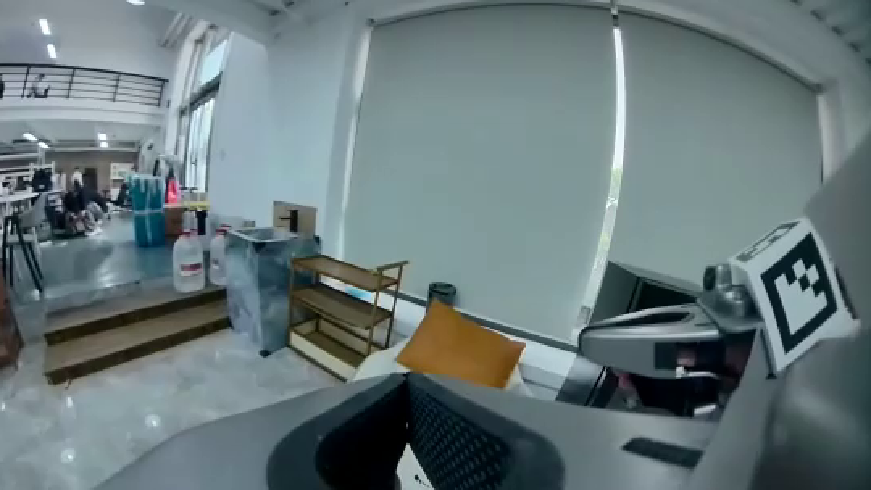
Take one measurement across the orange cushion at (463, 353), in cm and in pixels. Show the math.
Real size ~ 49.8 cm
Edge pixels: (417, 331), (508, 376)
Apparent size = sqrt((508 - 417)**2 + (376 - 331)**2) = 102 px
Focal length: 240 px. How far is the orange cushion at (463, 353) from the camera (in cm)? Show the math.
Distance from the camera = focal length * real size / apparent size = 240 * 49.8 / 102 = 117.2 cm
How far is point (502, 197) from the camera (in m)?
1.324
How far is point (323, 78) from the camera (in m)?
1.543
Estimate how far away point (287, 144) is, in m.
1.796
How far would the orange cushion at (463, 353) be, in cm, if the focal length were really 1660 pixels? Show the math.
Distance from the camera = focal length * real size / apparent size = 1660 * 49.8 / 102 = 810.5 cm
